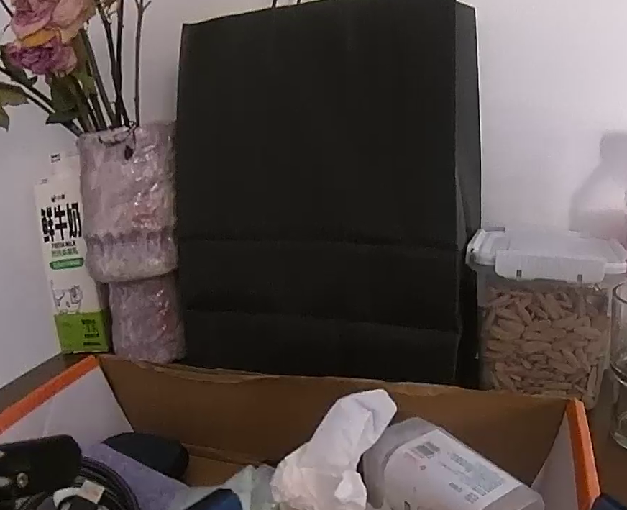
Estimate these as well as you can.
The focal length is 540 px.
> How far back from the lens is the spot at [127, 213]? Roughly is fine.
49 centimetres
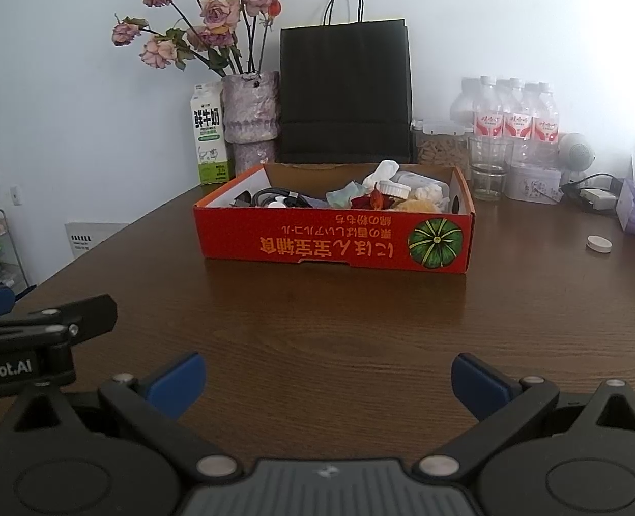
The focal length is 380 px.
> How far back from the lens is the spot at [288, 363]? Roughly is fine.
30 centimetres
